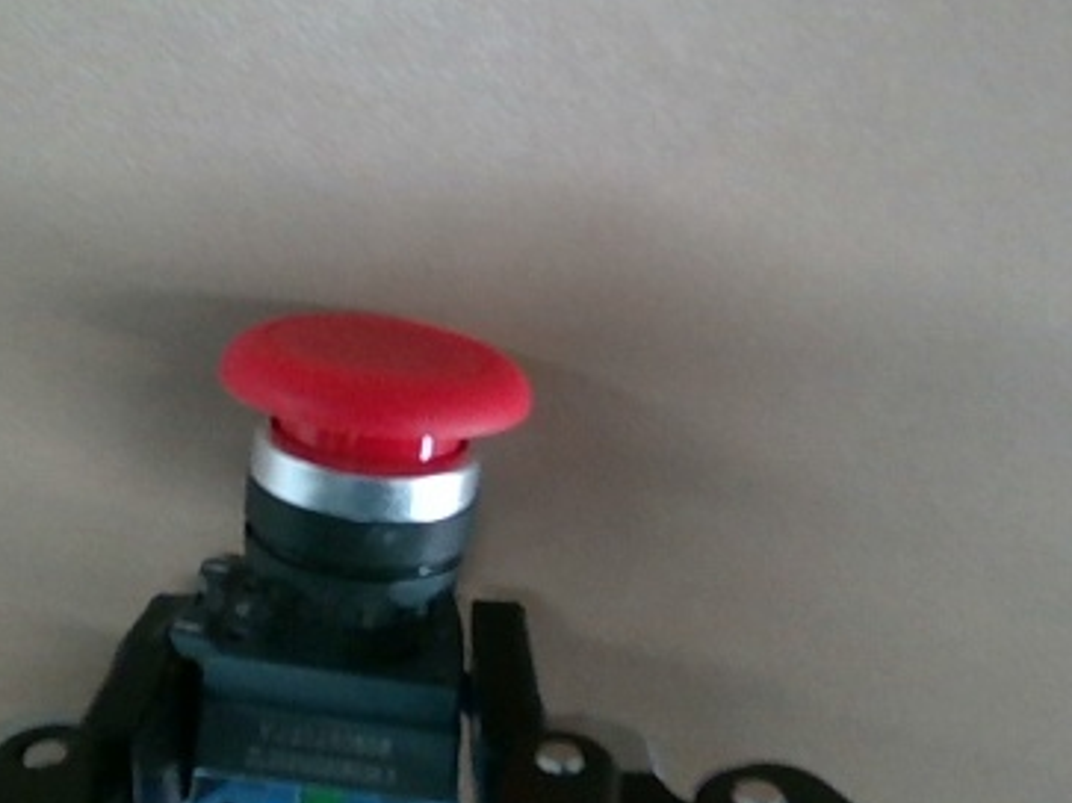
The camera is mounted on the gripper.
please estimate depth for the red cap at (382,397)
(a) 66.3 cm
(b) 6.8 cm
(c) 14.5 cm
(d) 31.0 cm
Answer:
c
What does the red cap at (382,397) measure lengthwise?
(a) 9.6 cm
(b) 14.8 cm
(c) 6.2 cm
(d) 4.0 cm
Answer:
d
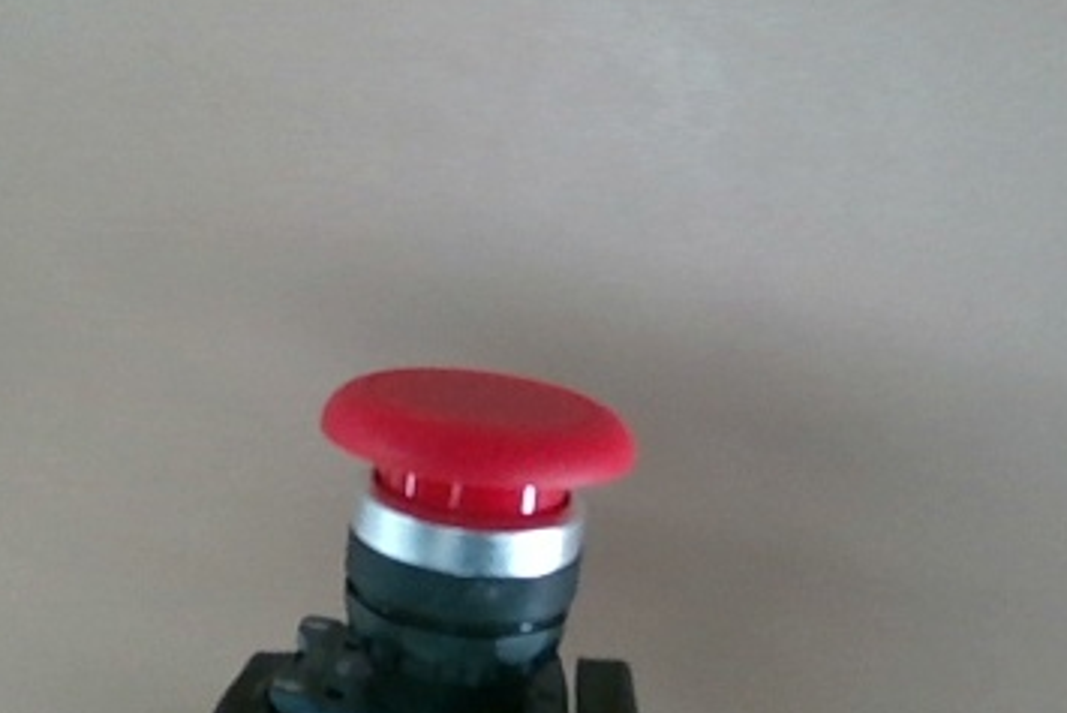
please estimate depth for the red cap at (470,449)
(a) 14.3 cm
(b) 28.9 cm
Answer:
a
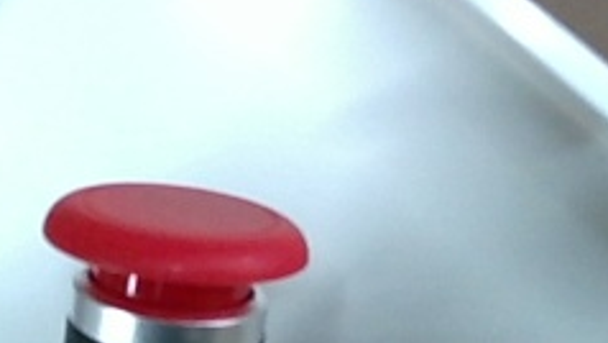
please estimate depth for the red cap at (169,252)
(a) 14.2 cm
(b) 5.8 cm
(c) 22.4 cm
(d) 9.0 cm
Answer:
a
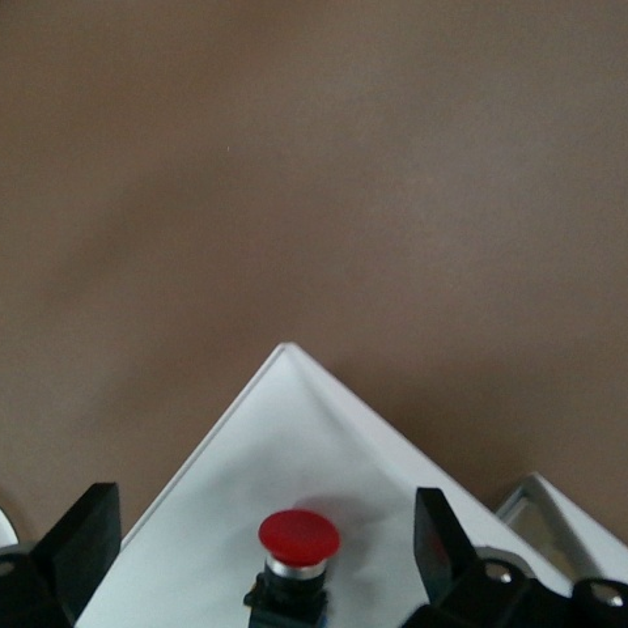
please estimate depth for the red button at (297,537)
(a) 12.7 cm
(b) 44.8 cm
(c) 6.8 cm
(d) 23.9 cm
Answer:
d
